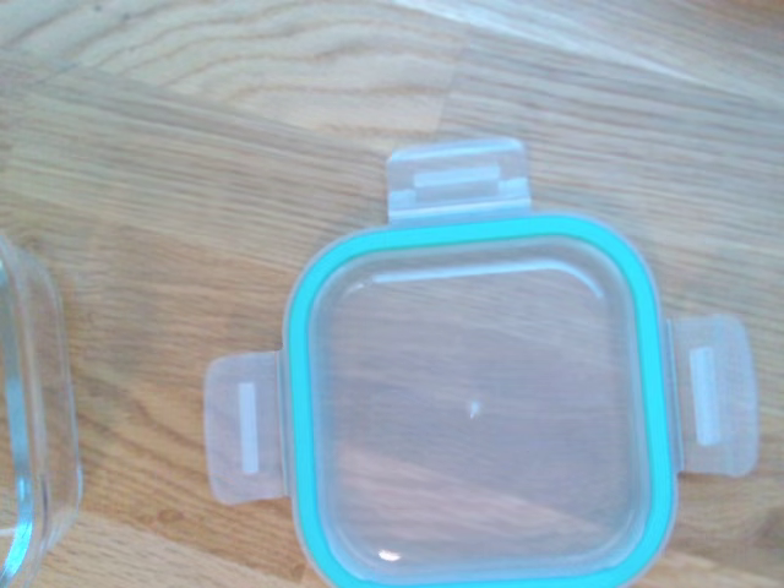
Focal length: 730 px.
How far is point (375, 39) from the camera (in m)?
0.264
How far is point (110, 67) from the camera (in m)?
0.270
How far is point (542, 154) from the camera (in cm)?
25.8
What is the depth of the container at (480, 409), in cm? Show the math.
Real span ≈ 14.8 cm
Edges: (306, 270), (656, 555)
Apparent span = sqrt((656 - 306)^2 + (555 - 270)^2) = 451 px
Depth = focal length * real span / apparent span = 730 * 14.8 / 451 = 24.0 cm
